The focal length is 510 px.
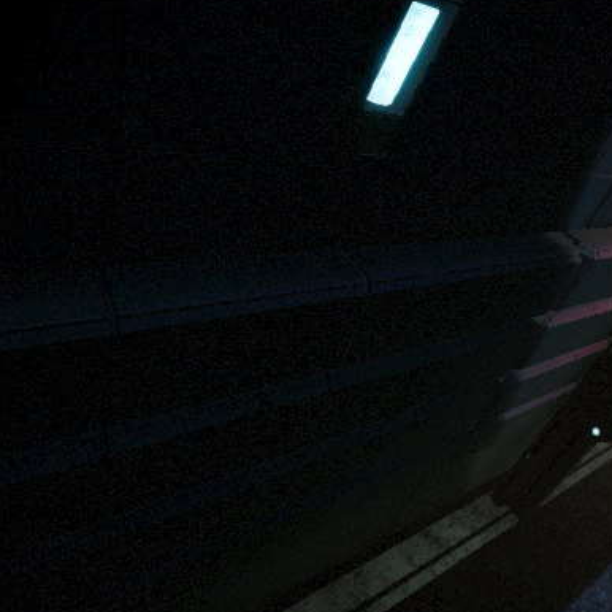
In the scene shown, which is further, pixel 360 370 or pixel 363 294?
pixel 360 370

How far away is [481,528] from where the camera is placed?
894 centimetres

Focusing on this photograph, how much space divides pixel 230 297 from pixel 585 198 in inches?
135

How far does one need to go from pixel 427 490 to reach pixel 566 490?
13.9ft

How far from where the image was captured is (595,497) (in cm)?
1007

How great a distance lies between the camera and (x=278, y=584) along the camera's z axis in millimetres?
6972

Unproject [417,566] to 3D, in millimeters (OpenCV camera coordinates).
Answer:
(1838, 4171, 8173)

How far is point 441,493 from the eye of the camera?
27.6 feet

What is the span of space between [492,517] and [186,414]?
788 cm

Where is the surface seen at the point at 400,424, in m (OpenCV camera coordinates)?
(0.96, 1.17, 5.02)

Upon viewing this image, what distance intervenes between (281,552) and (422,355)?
3.36 meters

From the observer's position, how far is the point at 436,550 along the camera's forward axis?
8.44m

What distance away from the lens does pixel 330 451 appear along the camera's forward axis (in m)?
4.60

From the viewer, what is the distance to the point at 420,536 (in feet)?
28.1

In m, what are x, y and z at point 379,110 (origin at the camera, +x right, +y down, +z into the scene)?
(0.38, -1.00, 2.51)

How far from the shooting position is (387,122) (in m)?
2.67

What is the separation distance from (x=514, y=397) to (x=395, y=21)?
539 cm

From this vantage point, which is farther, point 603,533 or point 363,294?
point 603,533

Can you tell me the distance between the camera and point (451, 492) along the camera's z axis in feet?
28.5

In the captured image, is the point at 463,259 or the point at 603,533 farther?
the point at 603,533

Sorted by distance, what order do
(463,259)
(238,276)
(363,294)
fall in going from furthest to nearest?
(463,259), (363,294), (238,276)

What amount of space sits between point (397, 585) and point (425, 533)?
1076 mm

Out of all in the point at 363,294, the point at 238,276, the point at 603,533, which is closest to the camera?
the point at 238,276
